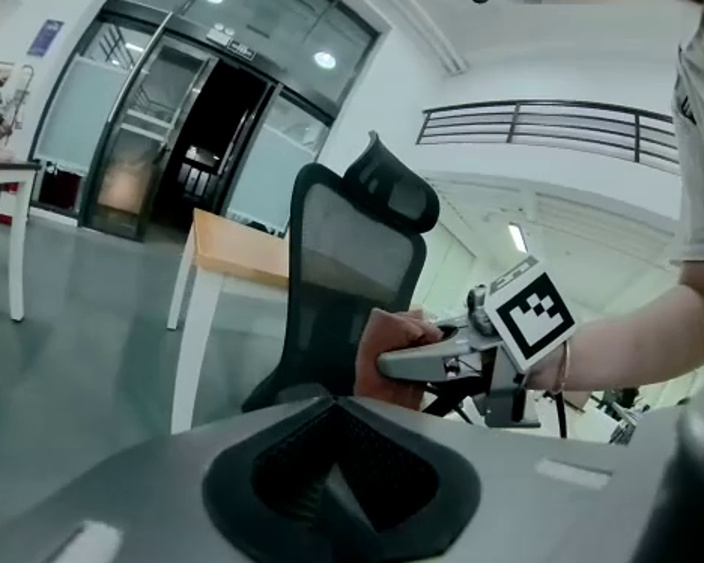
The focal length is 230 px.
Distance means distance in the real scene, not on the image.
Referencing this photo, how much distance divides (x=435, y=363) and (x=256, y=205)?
3051 millimetres

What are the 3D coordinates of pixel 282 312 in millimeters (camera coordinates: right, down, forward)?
(-692, 306, 2175)

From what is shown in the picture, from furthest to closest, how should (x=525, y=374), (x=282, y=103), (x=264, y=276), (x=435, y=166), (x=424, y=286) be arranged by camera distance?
(x=424, y=286), (x=435, y=166), (x=282, y=103), (x=264, y=276), (x=525, y=374)

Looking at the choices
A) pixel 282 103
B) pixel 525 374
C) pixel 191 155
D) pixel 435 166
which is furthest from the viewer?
pixel 435 166

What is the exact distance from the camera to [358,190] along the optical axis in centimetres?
47.8

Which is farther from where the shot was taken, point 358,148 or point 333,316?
point 358,148

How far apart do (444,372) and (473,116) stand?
3.97m

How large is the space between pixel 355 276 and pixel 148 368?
1036mm

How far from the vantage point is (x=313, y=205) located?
1.364 ft

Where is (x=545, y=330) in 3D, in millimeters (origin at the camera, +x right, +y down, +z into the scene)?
(151, 37, 148)

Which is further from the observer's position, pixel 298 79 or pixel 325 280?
pixel 298 79

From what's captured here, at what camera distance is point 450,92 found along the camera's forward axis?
318.8 centimetres

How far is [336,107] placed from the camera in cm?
281.0

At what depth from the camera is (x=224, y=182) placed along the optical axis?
7.906 feet

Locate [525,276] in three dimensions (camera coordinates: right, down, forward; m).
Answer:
(0.137, -0.005, 0.158)

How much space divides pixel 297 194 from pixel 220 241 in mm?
255

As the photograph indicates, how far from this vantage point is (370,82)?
271.2cm

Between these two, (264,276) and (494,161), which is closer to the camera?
(264,276)

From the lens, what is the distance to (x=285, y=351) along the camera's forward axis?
403 millimetres

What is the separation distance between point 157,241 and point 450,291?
21.217ft

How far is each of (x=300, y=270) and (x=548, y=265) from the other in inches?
14.25

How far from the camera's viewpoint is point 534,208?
8.768ft

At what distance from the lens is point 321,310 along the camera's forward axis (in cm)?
46.3
